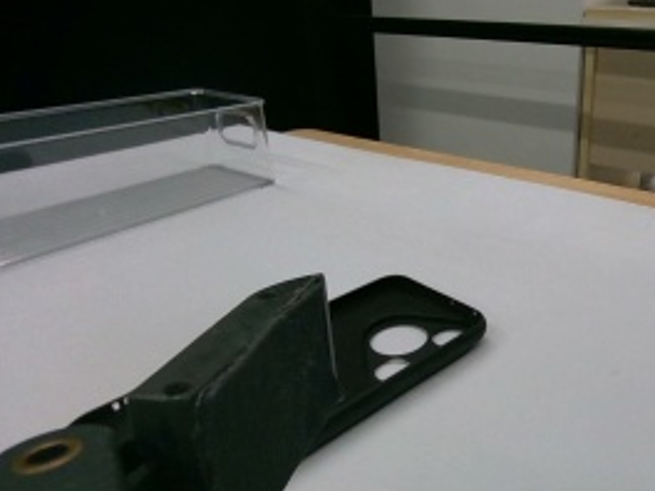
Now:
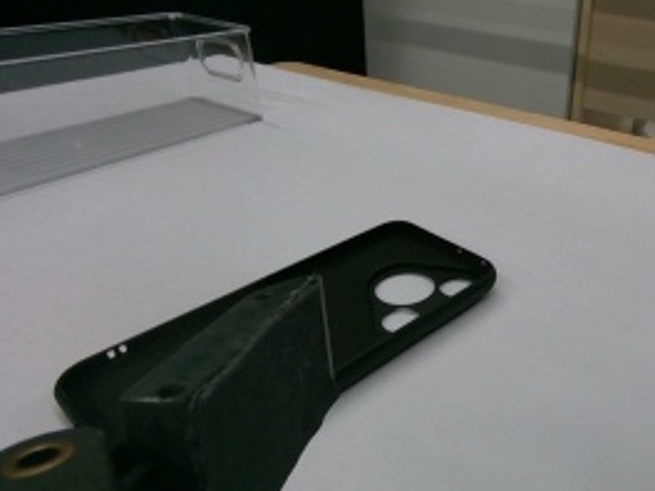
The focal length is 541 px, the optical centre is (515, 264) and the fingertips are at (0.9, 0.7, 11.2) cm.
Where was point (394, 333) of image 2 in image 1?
[385, 381]
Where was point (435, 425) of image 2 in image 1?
[420, 470]
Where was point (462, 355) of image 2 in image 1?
[451, 403]
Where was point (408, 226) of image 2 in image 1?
[404, 281]
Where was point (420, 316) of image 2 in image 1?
[411, 364]
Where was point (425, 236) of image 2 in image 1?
[421, 290]
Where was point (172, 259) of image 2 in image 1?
[181, 315]
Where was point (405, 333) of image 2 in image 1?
[396, 381]
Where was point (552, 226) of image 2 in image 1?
[544, 278]
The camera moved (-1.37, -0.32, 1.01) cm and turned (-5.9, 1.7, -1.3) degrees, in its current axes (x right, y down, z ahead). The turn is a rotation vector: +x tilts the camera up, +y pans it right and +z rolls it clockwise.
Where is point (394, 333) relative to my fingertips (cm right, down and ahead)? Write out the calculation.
Same point in image 1: (385, 381)
Lens distortion: small
Without the rotation = (385, 381) rotated by (5.9, -1.7, 1.3) degrees = (368, 321)
Shift in x = 368 - 394 = -26 px
Pixels from centre = 368 - 515 = -147 px
Depth = (focal length * move right - pixels from centre * move ahead) / shift = (541 * (-1.37) - (-147) * 1.01) / (-26) = (-741.17 - (-148.47)) / (-26) = -592.7 / (-26) = 22.8 cm
Right of the camera = (x - centre x) * depth / focal length = (394 - 515) * 22.8 / 541 = -5.1 cm
Down from the camera = (y - centre y) * depth / focal length = (333 - 264) * 22.8 / 541 = 2.9 cm
Offset = (right, down, depth) - fingertips = (-5.1, 2.9, 22.8) - (0.9, 0.7, 11.2) = (-6.0, 2.2, 11.6) cm
Between the fingers? no
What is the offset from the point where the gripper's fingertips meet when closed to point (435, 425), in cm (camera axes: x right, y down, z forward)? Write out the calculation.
Same point in image 1: (420, 470)
Lens distortion: small
Without the rotation = (420, 470) rotated by (5.9, -1.7, 1.3) degrees = (403, 407)
Shift in x = 403 - 435 = -32 px
Pixels from centre = 403 - 515 = -112 px
Depth = (focal length * move right - pixels from centre * move ahead) / shift = (541 * (-1.37) - (-112) * 1.01) / (-32) = (-741.17 - (-113.12)) / (-32) = -628.05 / (-32) = 19.6 cm
Right of the camera = (x - centre x) * depth / focal length = (435 - 515) * 19.6 / 541 = -2.9 cm
Down from the camera = (y - centre y) * depth / focal length = (425 - 264) * 19.6 / 541 = 5.8 cm
Offset = (right, down, depth) - fingertips = (-2.9, 5.8, 19.6) - (0.9, 0.7, 11.2) = (-3.8, 5.1, 8.4) cm
Between the fingers? no
